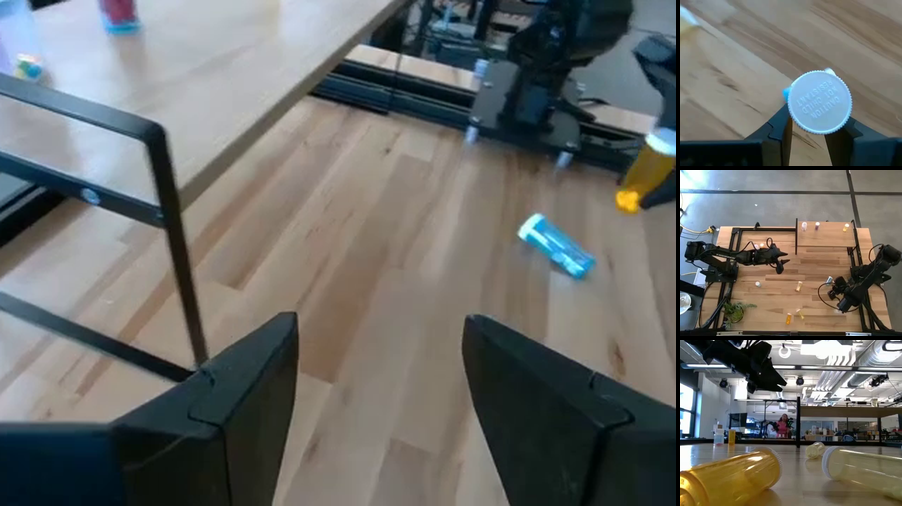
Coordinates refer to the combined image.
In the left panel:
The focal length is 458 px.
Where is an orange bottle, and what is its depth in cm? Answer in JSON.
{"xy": [650, 168], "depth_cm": 30.7}
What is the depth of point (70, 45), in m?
0.270
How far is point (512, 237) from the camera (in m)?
0.417
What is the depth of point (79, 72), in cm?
24.9
